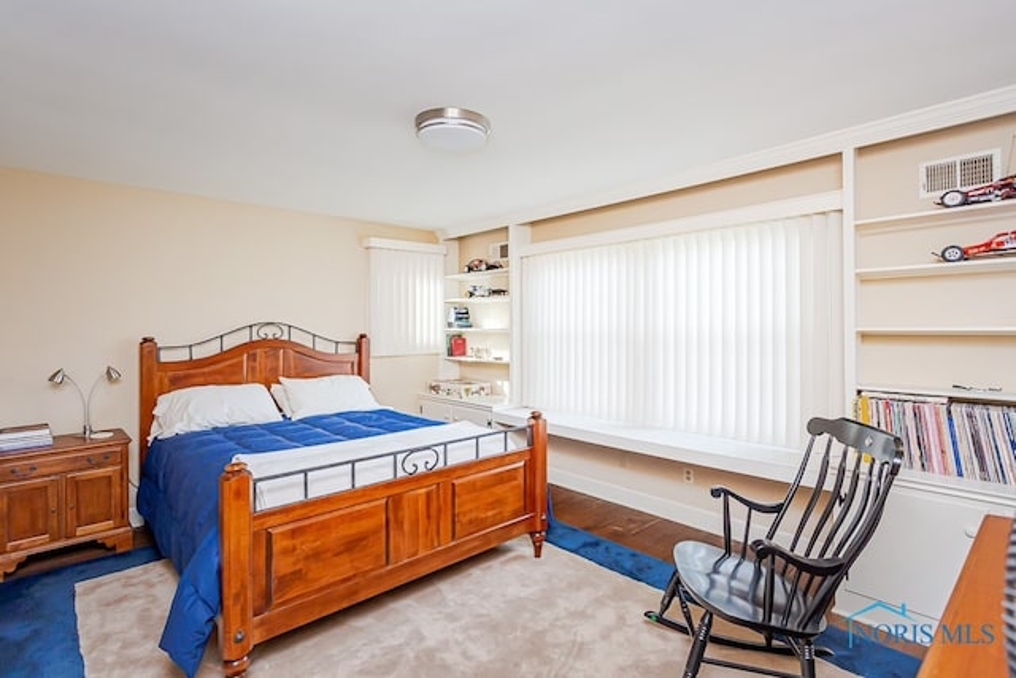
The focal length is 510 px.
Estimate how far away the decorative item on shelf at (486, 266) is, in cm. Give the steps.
Edge pixels: (464, 268), (502, 264)
Real size ≈ 37.8 cm
Apparent size = √((502 - 464)² + (268 - 264)²) = 38 px
Distance from the camera = focal length × real size / apparent size = 510 × 37.8 / 38 = 507.3 cm
